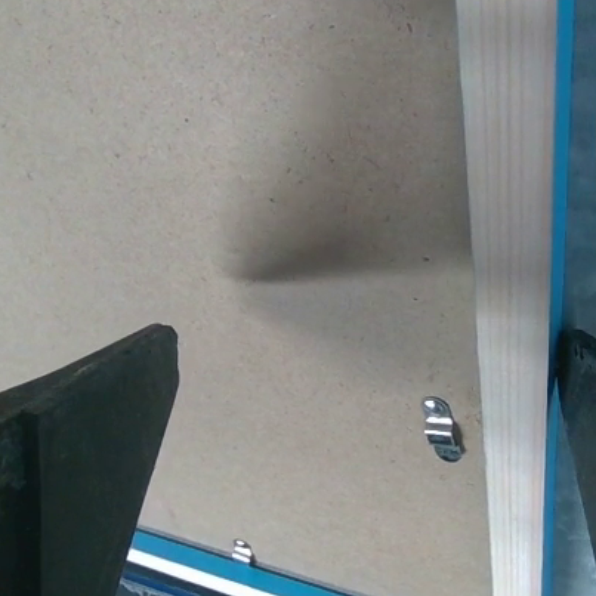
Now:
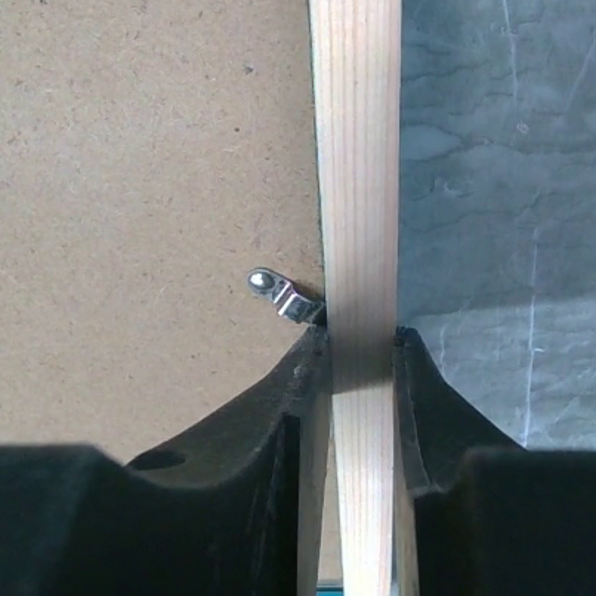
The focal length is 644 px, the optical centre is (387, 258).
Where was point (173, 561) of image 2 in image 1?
on the gripper
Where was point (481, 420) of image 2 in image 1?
on the gripper
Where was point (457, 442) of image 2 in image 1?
on the gripper
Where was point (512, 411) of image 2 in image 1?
hidden
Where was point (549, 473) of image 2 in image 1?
on the gripper
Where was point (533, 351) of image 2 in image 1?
hidden
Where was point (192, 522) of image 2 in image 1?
on the gripper
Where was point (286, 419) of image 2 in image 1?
on the gripper
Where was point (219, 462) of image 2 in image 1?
on the gripper
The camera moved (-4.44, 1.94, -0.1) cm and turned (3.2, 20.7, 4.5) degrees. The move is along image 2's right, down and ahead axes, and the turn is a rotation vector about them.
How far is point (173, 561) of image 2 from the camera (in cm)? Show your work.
In image 1: it moves with the camera, so can't triangulate
Estimated depth: about 4.6 cm
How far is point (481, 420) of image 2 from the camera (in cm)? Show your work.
In image 1: it moves with the camera, so can't triangulate
Estimated depth: about 8.9 cm
